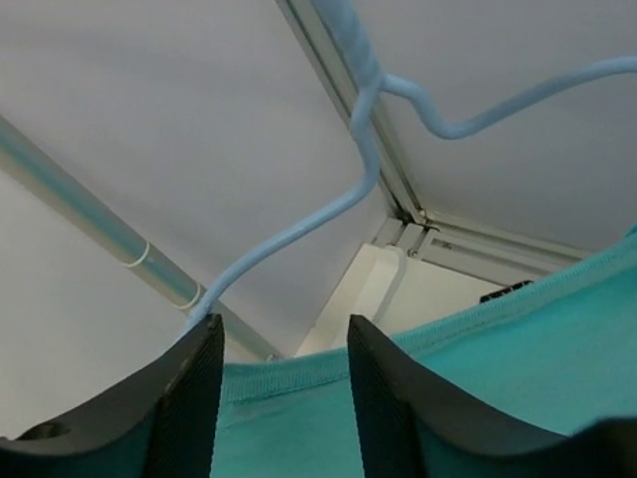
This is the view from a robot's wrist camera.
> Checking: how far is the point at 472,101 from my camera right now? Answer in centimetres.
48.0
> The point at 74,81 or the point at 347,171, farther from camera?
point at 347,171
> The point at 506,197 is how far from the camera? Answer in centimetres.
57.6
> What's the 3D distance the point at 472,101 to the point at 92,338? Answer in centimetres.
37.1
